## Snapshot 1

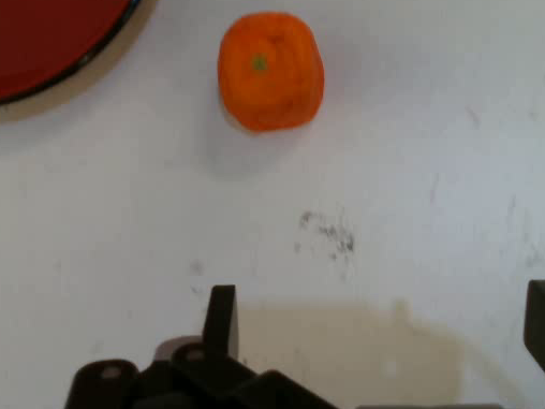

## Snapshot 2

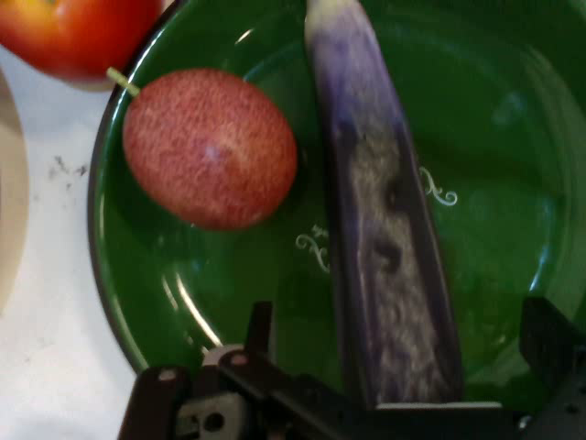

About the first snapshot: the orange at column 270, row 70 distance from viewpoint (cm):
34.2
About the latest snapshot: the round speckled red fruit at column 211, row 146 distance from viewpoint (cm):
19.4
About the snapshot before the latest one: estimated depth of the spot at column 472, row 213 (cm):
36.7
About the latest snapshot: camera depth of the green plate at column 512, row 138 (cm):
23.8
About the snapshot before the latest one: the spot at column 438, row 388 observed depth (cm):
36.4
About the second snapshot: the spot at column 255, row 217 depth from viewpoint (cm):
21.0
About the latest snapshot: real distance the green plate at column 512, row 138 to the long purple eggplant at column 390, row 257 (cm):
8.7
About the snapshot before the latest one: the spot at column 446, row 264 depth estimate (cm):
36.7
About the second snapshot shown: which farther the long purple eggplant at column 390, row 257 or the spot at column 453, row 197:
spot at column 453, row 197
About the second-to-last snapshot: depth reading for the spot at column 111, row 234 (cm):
40.0
